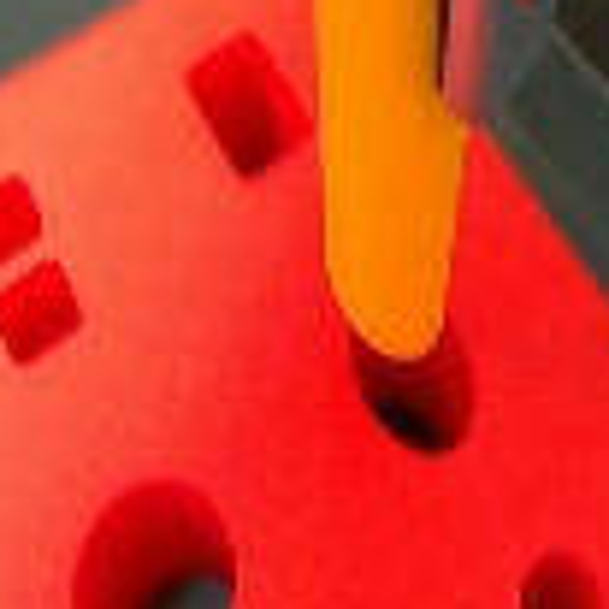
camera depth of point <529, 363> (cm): 22.1
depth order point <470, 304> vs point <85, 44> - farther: point <85, 44>
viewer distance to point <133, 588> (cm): 23.7
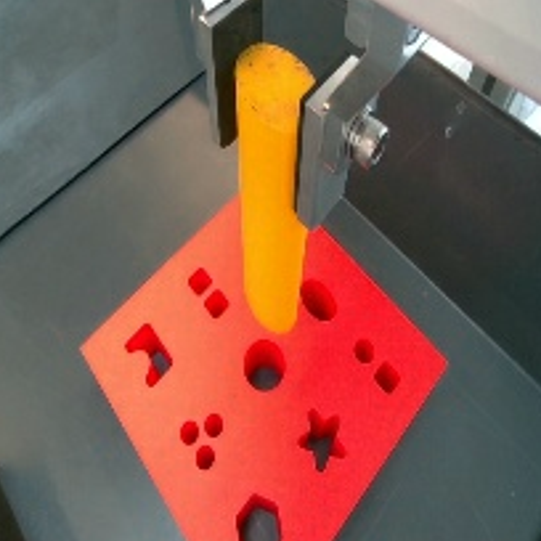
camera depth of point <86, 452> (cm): 37.6
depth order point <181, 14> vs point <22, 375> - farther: point <181, 14>
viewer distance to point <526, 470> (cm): 37.7
